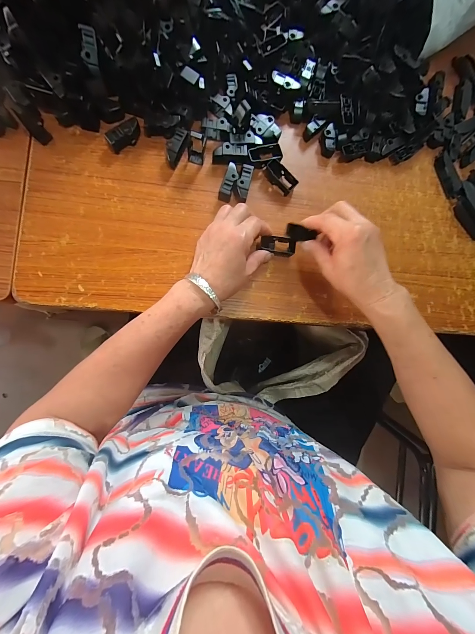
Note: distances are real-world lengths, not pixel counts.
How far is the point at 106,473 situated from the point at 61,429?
0.207ft

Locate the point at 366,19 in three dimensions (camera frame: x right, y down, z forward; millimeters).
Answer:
(180, -413, 368)

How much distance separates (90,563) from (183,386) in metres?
0.302

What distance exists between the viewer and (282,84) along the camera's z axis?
37.7cm

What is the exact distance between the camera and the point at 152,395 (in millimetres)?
430

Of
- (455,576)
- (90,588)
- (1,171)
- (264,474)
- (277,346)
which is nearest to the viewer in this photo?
(90,588)

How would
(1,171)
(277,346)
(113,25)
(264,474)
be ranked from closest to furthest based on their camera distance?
(264,474)
(113,25)
(1,171)
(277,346)

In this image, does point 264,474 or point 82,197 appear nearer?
point 264,474

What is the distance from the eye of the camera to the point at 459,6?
367mm

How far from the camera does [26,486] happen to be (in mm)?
187

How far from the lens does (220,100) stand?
37.5 cm

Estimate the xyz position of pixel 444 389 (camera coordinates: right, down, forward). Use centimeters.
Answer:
(22.3, 7.8, 28.6)

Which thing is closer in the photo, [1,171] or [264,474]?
[264,474]

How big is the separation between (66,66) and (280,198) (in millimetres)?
314

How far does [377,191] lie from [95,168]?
0.423m

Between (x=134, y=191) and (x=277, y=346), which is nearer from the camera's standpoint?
(x=134, y=191)

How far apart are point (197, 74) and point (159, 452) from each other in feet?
1.455

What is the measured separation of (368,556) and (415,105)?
56.6 centimetres

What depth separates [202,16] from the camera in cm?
33.6

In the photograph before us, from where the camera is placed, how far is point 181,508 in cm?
19.8

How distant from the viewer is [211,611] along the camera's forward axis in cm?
15.4

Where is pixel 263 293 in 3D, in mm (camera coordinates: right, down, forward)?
(38, -34, 385)

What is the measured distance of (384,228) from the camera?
0.417 meters
